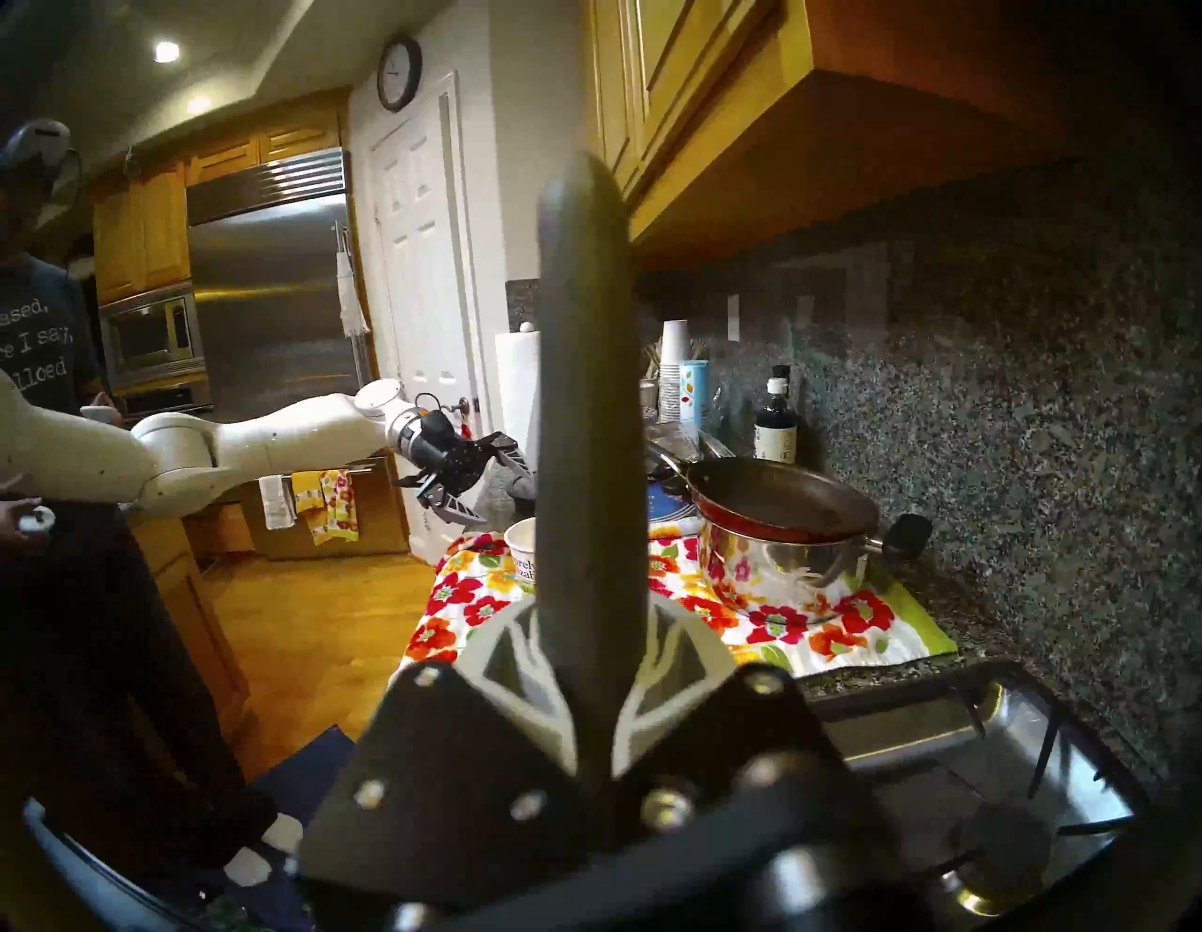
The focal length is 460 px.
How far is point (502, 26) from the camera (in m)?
1.24
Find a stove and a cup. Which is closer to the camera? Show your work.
Stove: pixel (966, 784), depth ≈ 23.9 cm
Cup: pixel (519, 539), depth ≈ 51.0 cm
Depths: 23.9 < 51.0
Closer: stove
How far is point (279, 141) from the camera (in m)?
1.87
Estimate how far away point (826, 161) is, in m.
0.39
